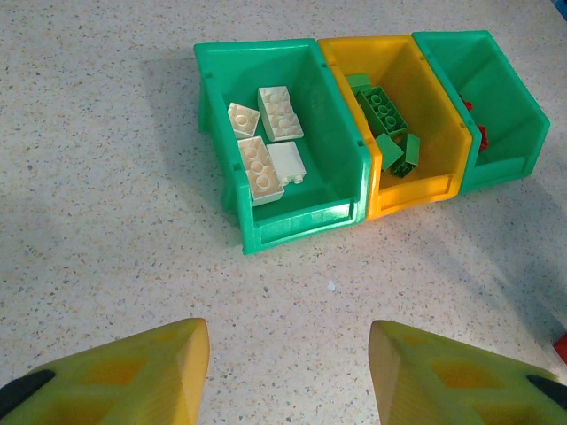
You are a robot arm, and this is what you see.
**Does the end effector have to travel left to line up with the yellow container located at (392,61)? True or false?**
False.

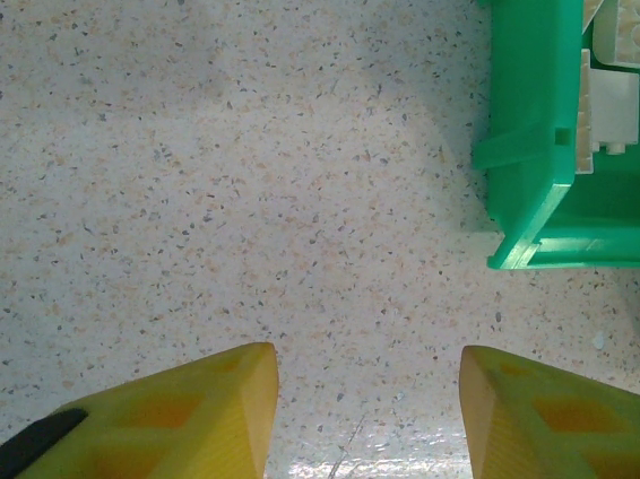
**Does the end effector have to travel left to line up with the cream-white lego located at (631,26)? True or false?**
False.

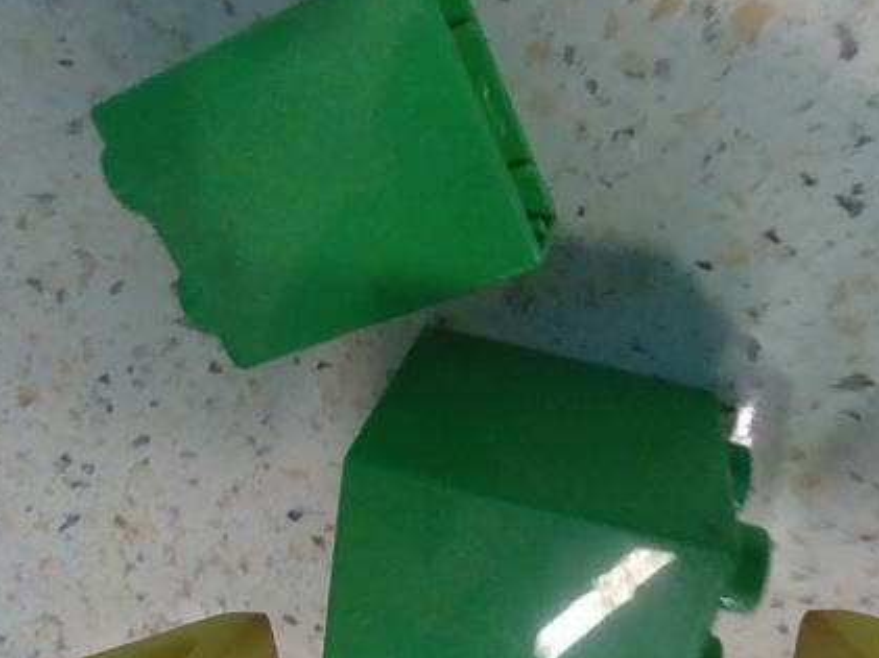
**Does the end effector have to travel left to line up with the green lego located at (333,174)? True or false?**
True.

